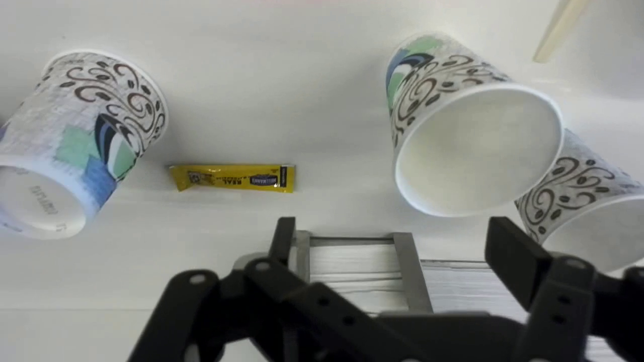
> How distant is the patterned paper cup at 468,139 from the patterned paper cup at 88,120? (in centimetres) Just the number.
23.1
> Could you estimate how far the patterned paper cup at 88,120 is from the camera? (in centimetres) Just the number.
22.5
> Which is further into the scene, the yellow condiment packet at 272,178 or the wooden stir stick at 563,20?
yellow condiment packet
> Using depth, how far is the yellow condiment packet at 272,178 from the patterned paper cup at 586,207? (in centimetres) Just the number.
24.0
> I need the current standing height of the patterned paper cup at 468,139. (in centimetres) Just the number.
11.2
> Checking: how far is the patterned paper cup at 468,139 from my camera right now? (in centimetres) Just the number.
22.1
